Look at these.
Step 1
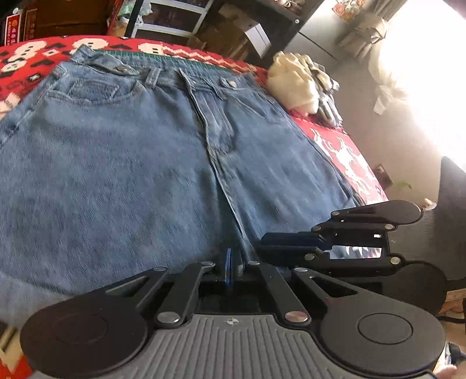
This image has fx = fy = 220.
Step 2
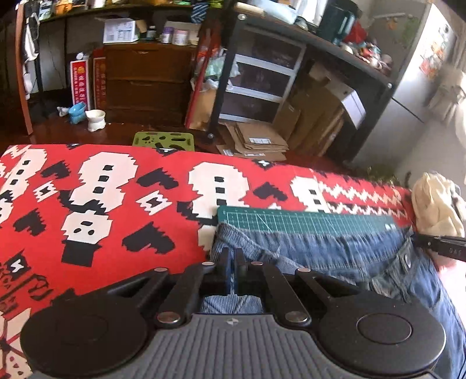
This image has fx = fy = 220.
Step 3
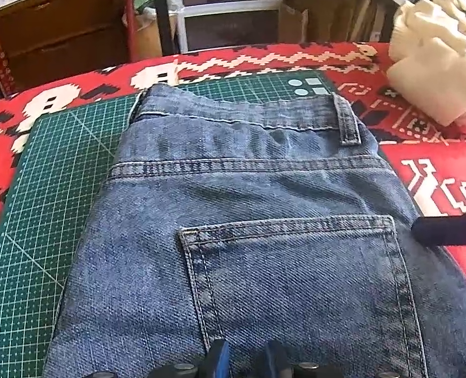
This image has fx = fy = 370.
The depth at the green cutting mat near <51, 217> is 24.4 centimeters.
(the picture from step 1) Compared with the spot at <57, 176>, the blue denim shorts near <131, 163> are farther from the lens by 4.0 centimeters.
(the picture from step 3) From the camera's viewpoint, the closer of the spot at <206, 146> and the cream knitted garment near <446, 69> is the spot at <206, 146>.
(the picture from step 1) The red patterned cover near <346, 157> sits 43.6 centimeters from the camera.
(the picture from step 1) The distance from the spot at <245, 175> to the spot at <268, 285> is 15.1 centimeters.
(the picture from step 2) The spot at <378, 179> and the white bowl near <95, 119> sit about 184.3 centimeters from each other.
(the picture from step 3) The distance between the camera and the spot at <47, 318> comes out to 18.7 centimeters.
